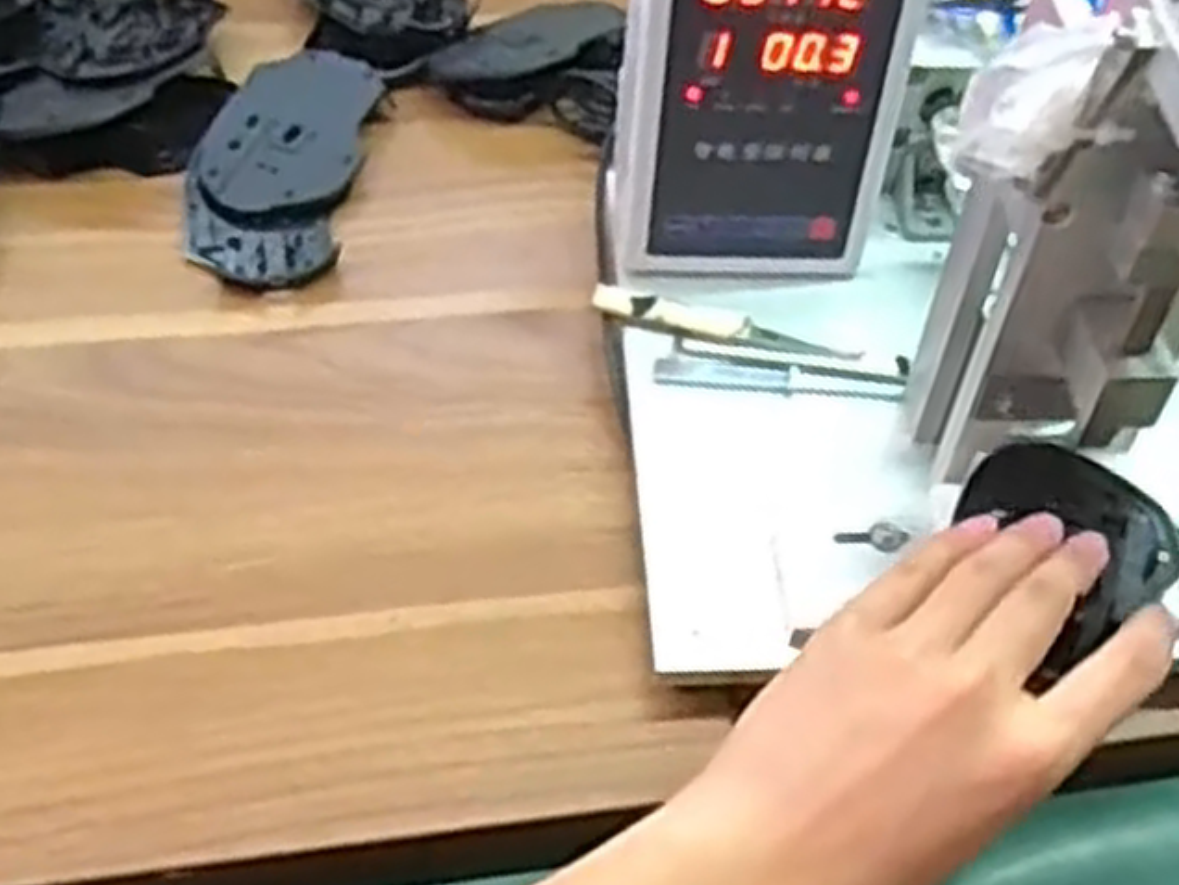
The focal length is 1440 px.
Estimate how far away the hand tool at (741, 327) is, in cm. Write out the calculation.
Opposite edges: (592, 298), (857, 361)
Actual span parallel to the image plane ≈ 11.6 cm
Span in the image = √((857 - 592)² + (361 - 298)²) = 272 px
Depth = focal length × actual span / span in the image = 1440 × 11.6 / 272 = 61.4 cm
